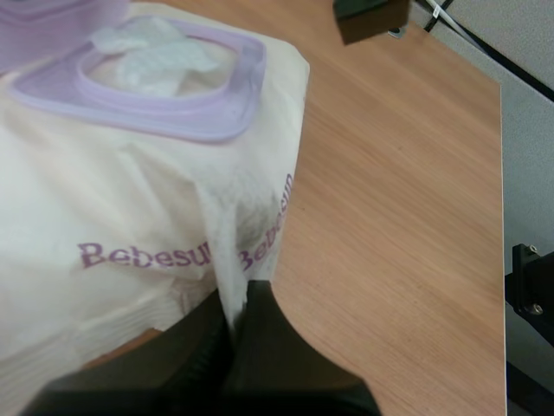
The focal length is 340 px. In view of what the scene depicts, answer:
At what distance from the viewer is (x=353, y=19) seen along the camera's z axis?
3.57 inches

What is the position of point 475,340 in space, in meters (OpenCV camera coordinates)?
(0.134, 0.093, 0.232)

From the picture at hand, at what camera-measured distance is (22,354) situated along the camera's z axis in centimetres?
14.0

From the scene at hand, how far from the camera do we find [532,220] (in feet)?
2.413

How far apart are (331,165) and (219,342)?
20.3 centimetres

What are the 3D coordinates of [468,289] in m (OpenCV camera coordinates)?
(0.144, 0.063, 0.259)

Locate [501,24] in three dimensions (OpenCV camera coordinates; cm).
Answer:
(36.5, -30.5, 55.7)

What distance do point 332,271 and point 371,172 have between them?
0.113 m

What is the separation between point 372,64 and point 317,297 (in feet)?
1.087

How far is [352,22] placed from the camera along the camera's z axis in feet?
0.301

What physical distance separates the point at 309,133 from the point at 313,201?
0.234 ft

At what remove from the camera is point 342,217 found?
0.246 meters

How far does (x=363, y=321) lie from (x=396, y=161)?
0.169 metres

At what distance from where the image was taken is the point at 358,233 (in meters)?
0.244

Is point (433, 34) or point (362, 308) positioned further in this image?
point (433, 34)

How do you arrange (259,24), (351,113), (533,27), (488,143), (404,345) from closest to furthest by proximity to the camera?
(404,345)
(351,113)
(259,24)
(488,143)
(533,27)

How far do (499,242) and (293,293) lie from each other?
0.228 meters

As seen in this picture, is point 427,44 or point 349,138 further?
point 427,44

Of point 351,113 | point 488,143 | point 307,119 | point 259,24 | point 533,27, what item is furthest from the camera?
point 533,27

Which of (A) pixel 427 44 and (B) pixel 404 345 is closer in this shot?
(B) pixel 404 345

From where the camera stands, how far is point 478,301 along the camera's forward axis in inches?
10.05

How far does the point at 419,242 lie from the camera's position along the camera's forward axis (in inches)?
10.45

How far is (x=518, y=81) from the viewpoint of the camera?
0.591 m
